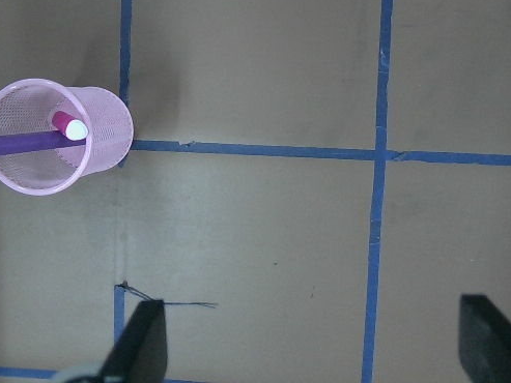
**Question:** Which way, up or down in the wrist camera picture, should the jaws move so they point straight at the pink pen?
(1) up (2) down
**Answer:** (1) up

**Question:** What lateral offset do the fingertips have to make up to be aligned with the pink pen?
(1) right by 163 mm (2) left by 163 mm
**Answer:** (2) left by 163 mm

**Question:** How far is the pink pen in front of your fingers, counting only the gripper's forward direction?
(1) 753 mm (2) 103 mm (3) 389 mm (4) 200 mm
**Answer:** (4) 200 mm

